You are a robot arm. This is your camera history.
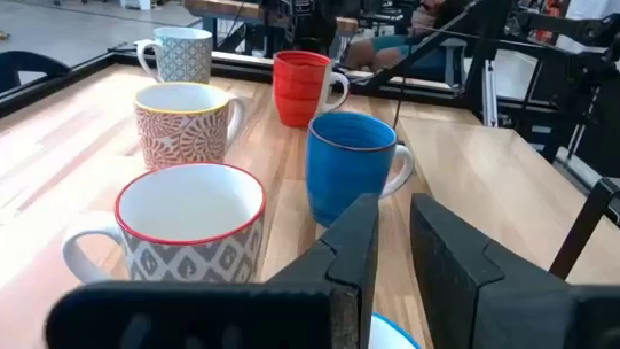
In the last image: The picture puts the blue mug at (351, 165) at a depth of 33 centimeters.
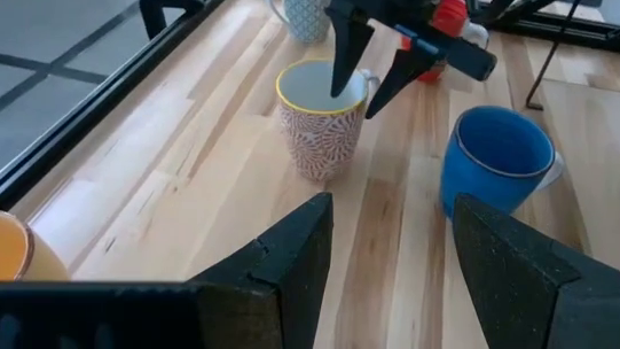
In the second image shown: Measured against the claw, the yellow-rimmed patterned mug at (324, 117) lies left.
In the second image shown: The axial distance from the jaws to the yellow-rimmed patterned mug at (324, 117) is 22 centimeters.
